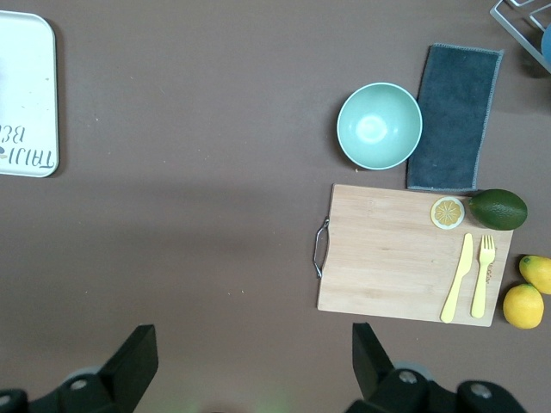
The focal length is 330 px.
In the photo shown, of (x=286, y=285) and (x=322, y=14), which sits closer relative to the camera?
(x=322, y=14)

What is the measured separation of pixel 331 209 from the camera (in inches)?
23.07

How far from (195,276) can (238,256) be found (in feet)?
0.297

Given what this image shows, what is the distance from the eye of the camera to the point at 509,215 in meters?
0.520

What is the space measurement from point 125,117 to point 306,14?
350 millimetres

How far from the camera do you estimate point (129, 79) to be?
561mm

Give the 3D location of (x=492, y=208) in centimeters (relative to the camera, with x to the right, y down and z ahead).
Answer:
(34.1, 0.1, 52.5)

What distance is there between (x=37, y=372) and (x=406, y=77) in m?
0.895

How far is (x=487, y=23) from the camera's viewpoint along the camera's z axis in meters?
0.538

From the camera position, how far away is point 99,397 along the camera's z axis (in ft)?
0.317

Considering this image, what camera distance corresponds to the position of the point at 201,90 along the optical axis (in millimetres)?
562

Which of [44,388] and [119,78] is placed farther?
[44,388]

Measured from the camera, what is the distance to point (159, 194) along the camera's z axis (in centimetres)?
59.5

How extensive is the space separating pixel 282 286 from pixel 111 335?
0.351 meters

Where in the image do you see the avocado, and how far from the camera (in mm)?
(498, 209), 522 mm

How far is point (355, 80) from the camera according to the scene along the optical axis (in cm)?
55.6

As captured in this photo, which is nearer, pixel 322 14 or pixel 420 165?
pixel 322 14

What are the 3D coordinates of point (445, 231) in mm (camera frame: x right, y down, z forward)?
(299, 41, 589)
